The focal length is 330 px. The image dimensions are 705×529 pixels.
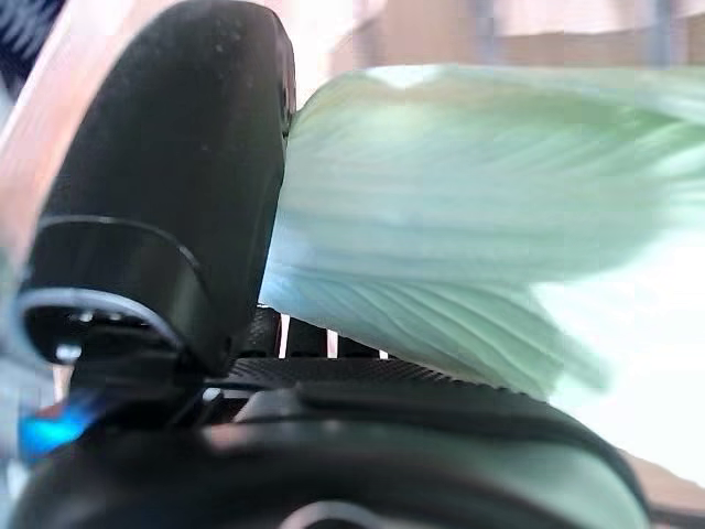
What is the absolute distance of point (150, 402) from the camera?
1.98 inches

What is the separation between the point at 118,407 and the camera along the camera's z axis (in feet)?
0.166

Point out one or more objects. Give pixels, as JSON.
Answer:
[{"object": "pale green ribbed leaf", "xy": [462, 243]}]

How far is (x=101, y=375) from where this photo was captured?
5.1cm
